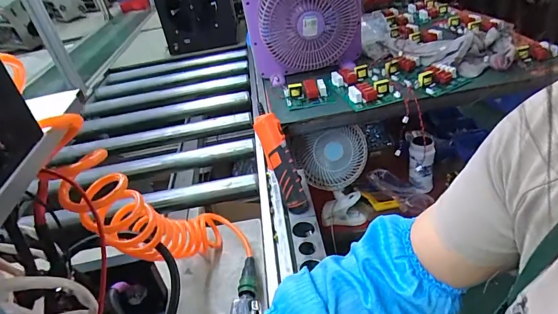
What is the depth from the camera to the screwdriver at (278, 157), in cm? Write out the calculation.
Edges: (262, 112), (299, 214)
Real span parallel to the image plane ≈ 20.5 cm
Apparent span = √((299 − 262)² + (214 − 112)²) = 109 px
Focal length ≈ 360 px
Distance from the camera = focal length × real span / apparent span = 360 × 20.5 / 109 = 67.7 cm
